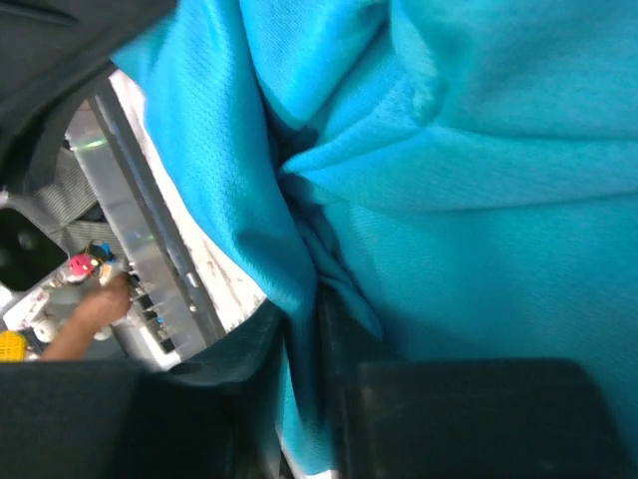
**Question:** How far left or right of the fingertips is the fabric at (x=426, y=157)?
**Answer:** right 28 millimeters

**Question:** What's the camera's distance to the fabric at (x=426, y=157)?
**Answer:** 82 millimeters

